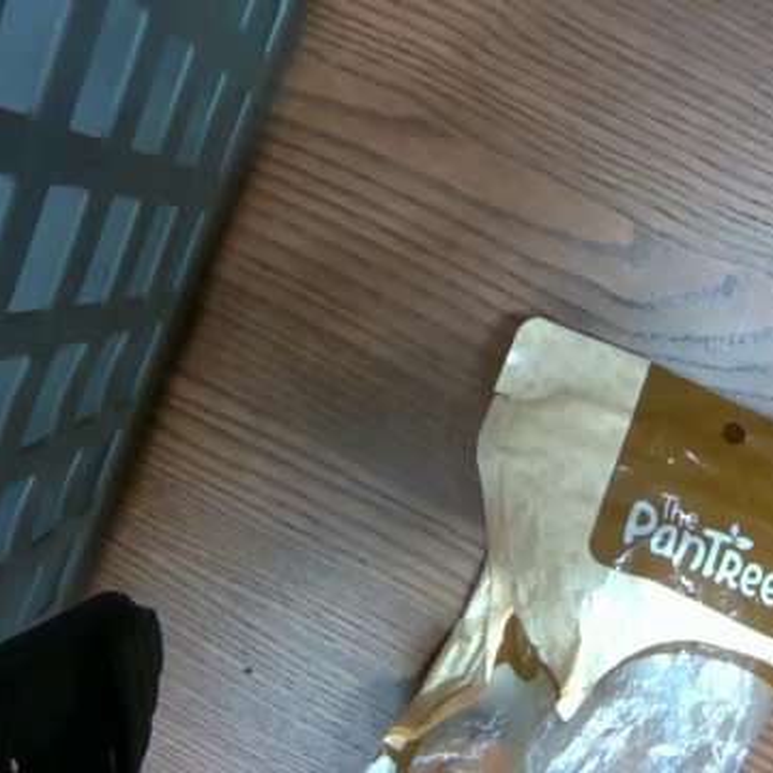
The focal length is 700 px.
Input: Suppose the arm on whichever side of the frame is closer handles the grey plastic basket seen at x=22, y=129. Is that the left-side arm?
Output: yes
Input: Looking at this photo's reflection in a mirror, which side of the picture is the grey plastic basket seen at x=22, y=129 on, right or left?
Output: right
